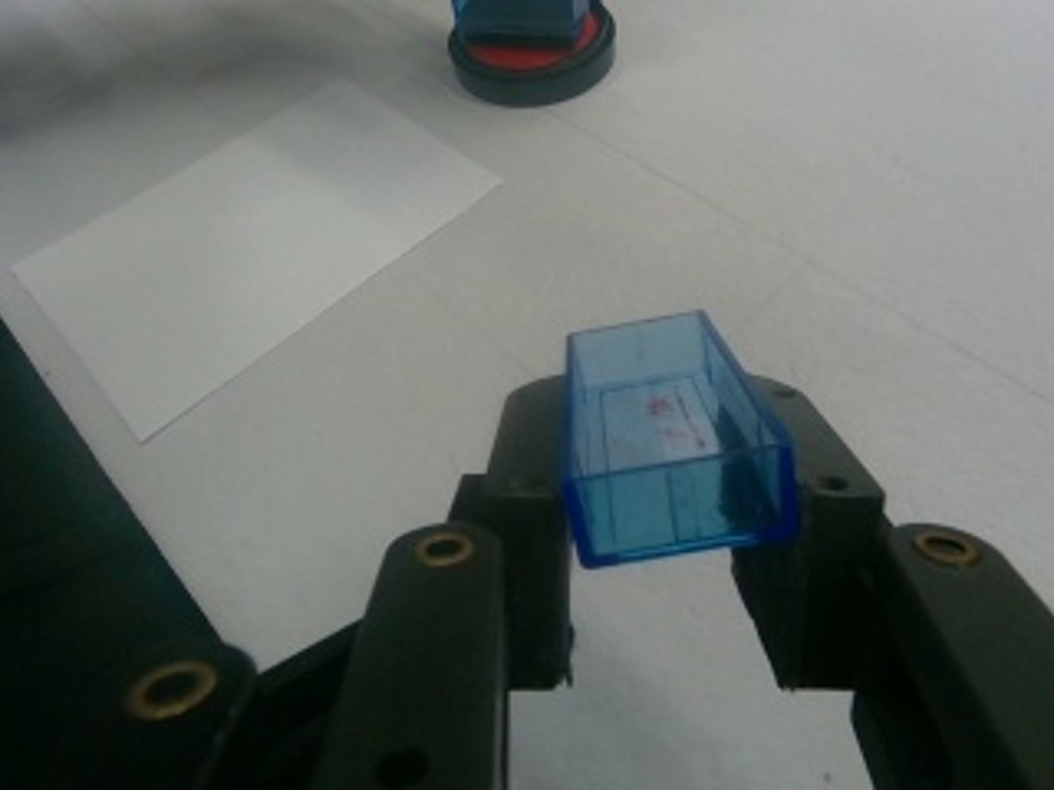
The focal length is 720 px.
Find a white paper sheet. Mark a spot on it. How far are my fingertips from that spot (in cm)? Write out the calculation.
Where the fingertips would meet: at (641, 435), depth ≈ 11.2 cm
White paper sheet: at (176, 288), depth ≈ 24.7 cm
Ahead = object depth − fingertip depth = 24.7 − 11.2 = 13.5 cm
Right of the fingertips ≈ -15.1 cm
Down from the fingertips ≈ -4.3 cm
Distance = √(ahead² + right² + down²) = √(13.5² + (-15.1)² + (-4.3)²) = 20.7 cm
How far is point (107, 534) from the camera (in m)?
0.202
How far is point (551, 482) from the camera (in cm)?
7.9
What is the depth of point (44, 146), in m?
0.294
